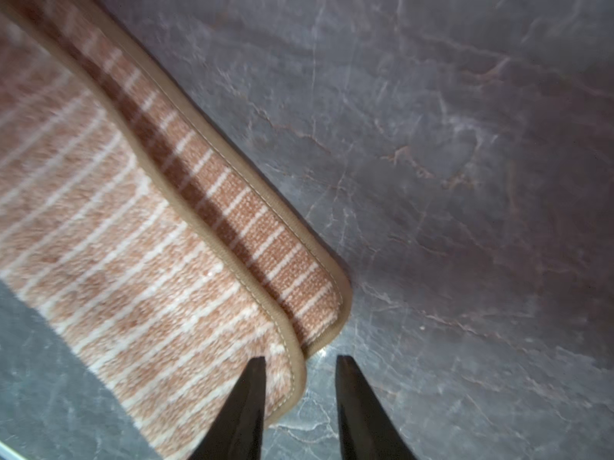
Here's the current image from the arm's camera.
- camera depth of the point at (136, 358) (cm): 15.3
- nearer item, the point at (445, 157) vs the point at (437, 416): point at (445, 157)
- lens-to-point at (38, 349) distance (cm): 15.9
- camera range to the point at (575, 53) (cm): 12.5
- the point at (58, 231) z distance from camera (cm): 14.0
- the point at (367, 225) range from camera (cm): 14.0
